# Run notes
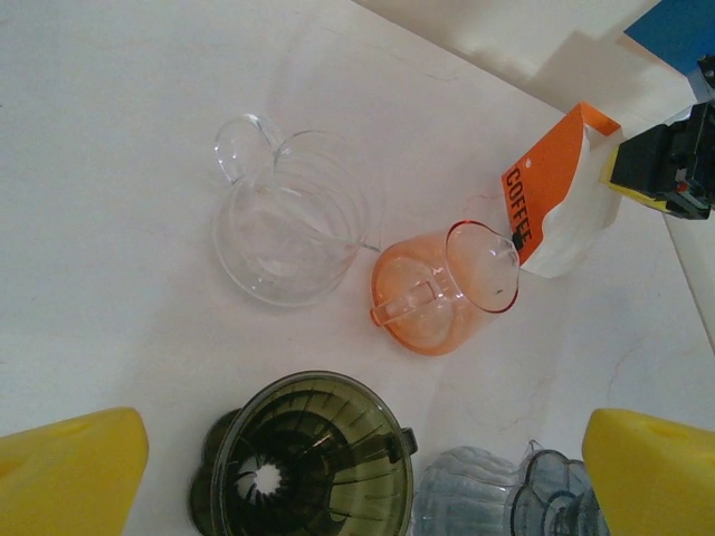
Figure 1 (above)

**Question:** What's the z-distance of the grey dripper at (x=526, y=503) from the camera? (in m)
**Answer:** 0.246m

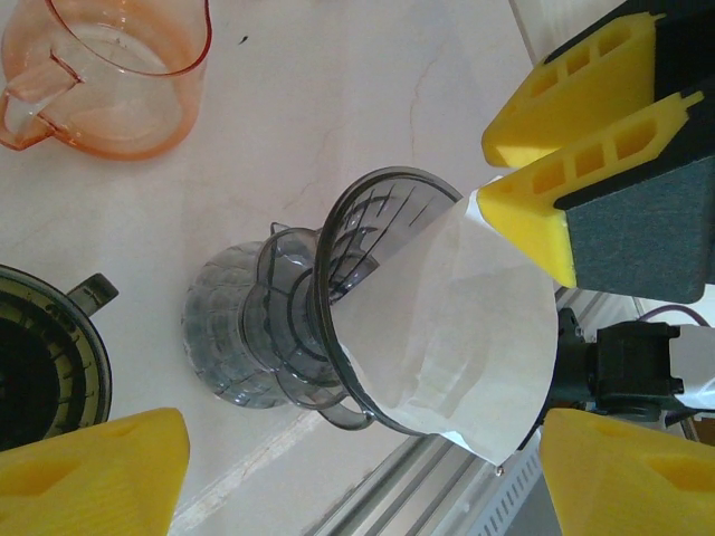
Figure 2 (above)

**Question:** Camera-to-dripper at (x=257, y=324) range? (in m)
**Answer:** 0.205m

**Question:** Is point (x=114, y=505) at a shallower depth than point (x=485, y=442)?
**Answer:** Yes

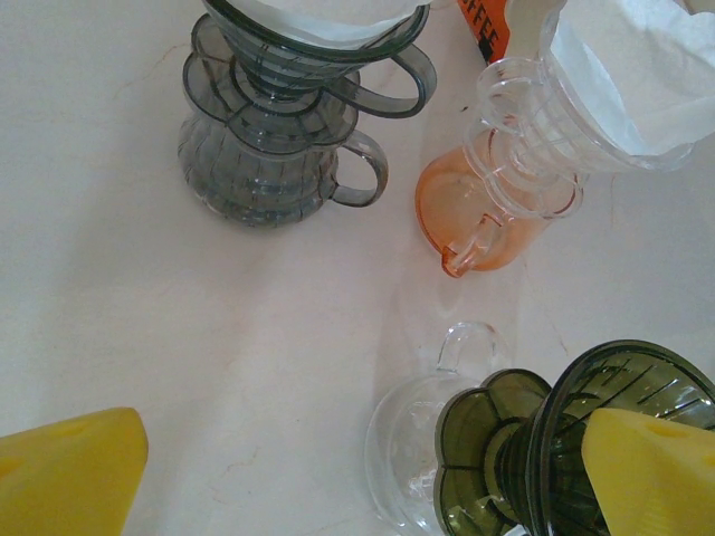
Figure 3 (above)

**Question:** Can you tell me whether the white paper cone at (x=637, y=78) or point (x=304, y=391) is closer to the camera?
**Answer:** The white paper cone at (x=637, y=78)

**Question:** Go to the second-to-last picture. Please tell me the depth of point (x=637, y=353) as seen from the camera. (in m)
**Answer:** 0.395m

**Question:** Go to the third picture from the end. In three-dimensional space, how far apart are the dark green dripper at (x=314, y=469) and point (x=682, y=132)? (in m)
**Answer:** 0.377m

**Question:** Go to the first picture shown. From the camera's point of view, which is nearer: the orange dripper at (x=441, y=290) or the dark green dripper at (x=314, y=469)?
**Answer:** The dark green dripper

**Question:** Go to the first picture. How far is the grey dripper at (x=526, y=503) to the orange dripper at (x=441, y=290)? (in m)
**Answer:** 0.139m

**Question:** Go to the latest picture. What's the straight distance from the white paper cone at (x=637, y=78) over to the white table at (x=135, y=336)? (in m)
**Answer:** 0.309m

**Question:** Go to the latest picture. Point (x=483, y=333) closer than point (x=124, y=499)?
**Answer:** No

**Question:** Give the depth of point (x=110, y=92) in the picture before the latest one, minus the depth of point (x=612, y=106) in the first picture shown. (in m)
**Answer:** -0.474m

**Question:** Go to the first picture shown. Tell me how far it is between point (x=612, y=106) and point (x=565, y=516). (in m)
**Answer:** 0.730m

